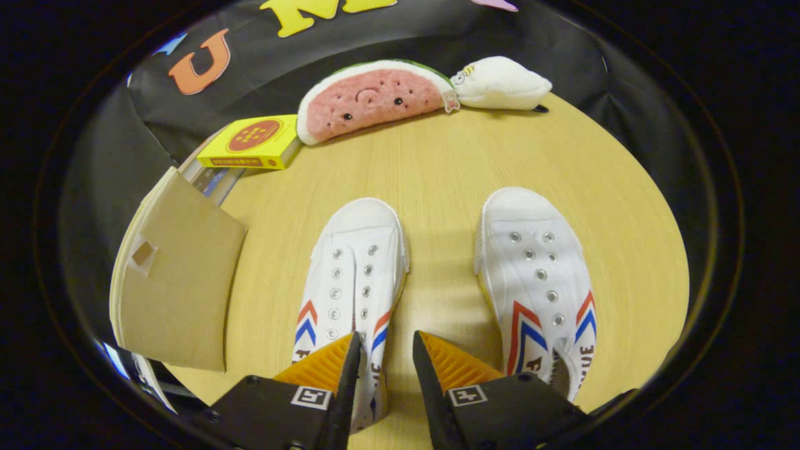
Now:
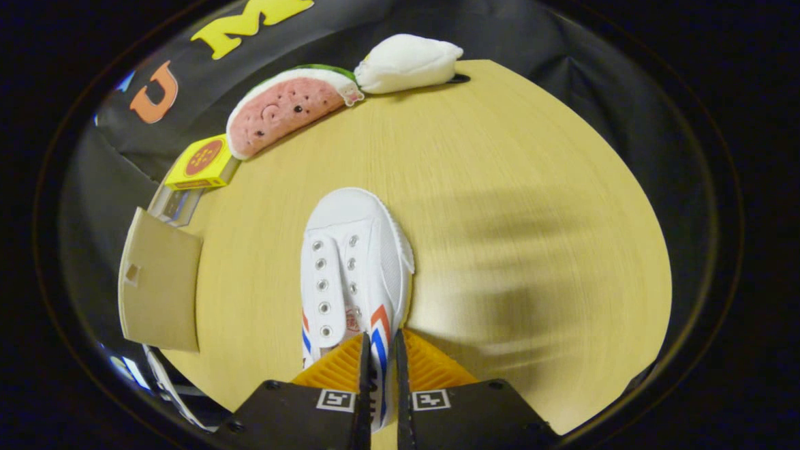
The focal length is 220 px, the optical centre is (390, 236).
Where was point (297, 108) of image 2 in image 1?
[397, 100]
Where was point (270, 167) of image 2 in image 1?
[357, 155]
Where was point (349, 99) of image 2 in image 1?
[448, 105]
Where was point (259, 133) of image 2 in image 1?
[346, 116]
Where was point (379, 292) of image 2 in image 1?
[586, 276]
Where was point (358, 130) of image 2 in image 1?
[470, 136]
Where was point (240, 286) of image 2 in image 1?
hidden
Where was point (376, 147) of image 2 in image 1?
[501, 155]
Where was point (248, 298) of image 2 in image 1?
hidden
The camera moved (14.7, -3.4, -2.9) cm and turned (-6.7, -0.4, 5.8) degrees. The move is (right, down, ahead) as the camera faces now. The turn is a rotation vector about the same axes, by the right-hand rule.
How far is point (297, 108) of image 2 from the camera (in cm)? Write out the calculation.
In image 1: (397, 100)
Lens distortion: too large to triangulate
Depth by eye ~ 29.0 cm
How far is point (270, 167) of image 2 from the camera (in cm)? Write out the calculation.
In image 1: (357, 155)
Lens distortion: too large to triangulate
Depth by eye ~ 32.7 cm
